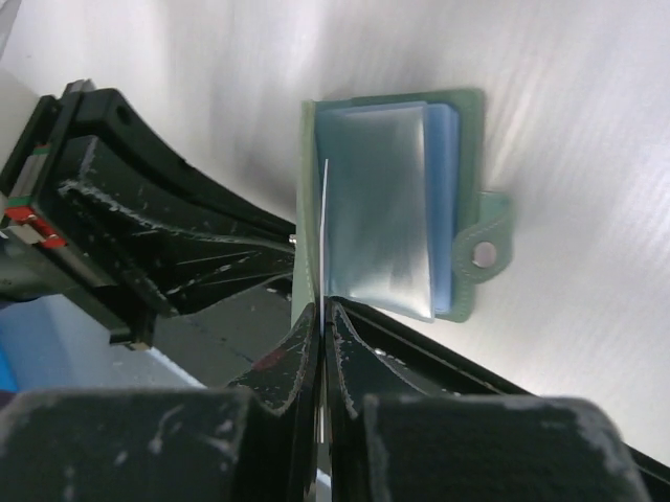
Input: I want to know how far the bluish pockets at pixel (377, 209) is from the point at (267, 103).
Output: 10.7 cm
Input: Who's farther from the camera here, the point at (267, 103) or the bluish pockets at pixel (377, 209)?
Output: the point at (267, 103)
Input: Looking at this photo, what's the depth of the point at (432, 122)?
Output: 13.8 cm
